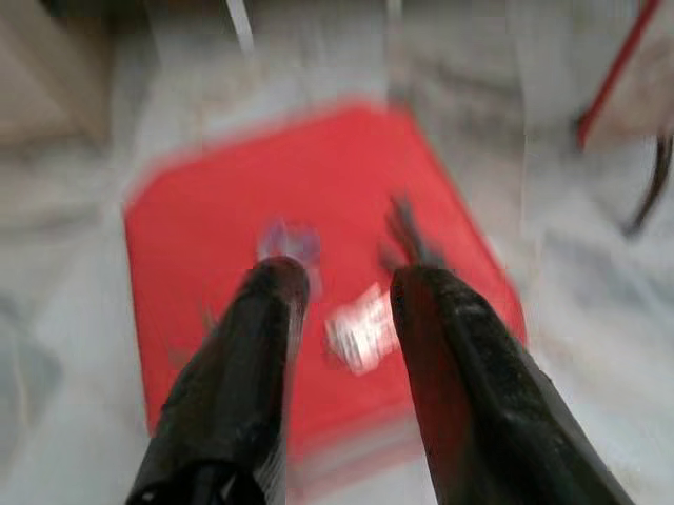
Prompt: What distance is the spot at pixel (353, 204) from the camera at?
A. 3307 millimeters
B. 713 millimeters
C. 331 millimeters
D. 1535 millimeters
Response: C

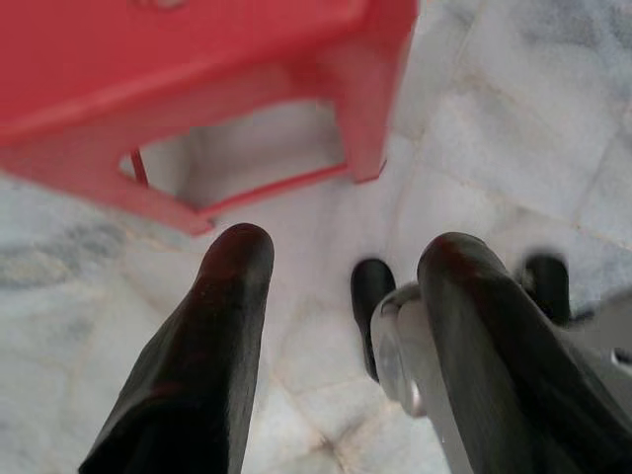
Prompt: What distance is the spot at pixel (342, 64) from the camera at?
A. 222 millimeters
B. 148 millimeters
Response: A

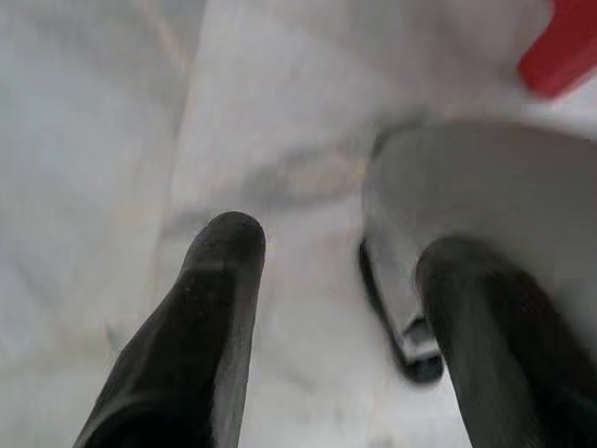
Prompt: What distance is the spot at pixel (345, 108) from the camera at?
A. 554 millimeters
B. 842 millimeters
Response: A

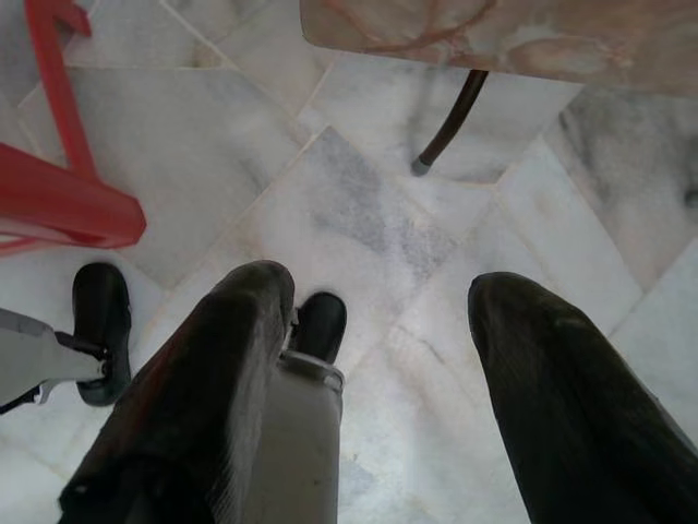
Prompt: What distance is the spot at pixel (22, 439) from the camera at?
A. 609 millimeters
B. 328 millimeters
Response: A

